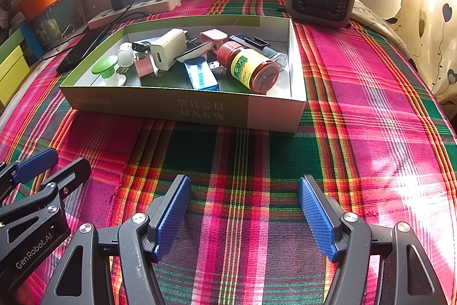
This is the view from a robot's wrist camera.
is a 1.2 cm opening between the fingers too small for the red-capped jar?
Yep
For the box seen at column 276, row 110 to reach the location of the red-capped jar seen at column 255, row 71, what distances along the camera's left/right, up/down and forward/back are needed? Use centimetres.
1.3 to the left, then 3.3 up, then 2.0 forward
